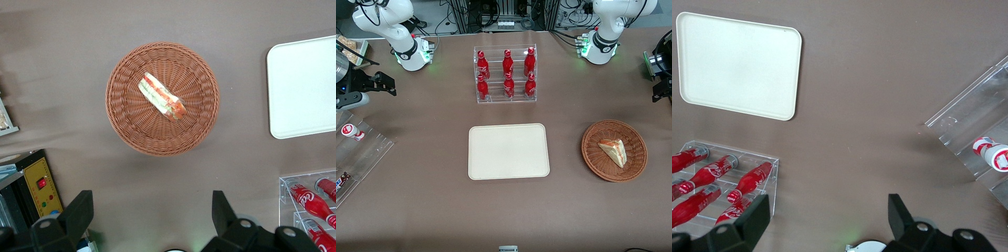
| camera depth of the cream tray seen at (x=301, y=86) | 57 centimetres |
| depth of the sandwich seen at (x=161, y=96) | 47 centimetres |
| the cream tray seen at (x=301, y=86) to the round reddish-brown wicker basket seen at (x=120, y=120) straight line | 52 centimetres |
